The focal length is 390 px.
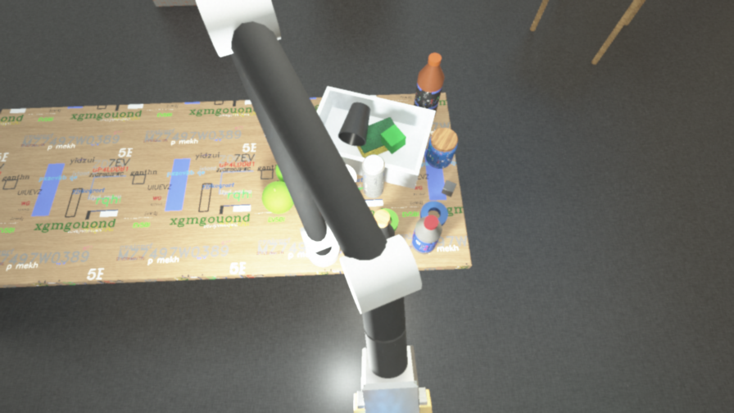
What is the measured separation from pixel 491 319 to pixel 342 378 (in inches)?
24.94

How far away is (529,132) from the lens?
6.358ft

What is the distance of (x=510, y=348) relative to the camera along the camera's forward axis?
1.53m

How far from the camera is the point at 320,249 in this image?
0.85 m

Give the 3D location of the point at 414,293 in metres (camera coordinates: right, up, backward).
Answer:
(0.198, -0.360, -1.620)

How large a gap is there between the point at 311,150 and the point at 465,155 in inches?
63.58

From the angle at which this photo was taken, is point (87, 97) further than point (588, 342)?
Yes

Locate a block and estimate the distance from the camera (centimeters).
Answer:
(393, 138), 98.2 centimeters

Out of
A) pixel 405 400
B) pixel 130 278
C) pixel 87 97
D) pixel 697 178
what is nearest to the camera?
pixel 405 400

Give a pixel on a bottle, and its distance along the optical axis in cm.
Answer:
(429, 83), 97.3 cm

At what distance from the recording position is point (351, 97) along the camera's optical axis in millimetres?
1068

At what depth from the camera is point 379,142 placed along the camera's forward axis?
1031 millimetres

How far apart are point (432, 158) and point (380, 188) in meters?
0.16

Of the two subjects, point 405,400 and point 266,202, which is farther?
point 266,202

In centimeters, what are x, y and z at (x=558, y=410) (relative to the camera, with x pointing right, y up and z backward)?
(70.1, -74.9, -144.0)

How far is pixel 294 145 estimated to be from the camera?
14.83 inches

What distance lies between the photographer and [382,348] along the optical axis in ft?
1.37

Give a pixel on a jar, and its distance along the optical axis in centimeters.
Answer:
(441, 147), 96.1 centimeters

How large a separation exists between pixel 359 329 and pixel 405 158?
0.81m

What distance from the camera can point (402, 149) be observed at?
1070 mm
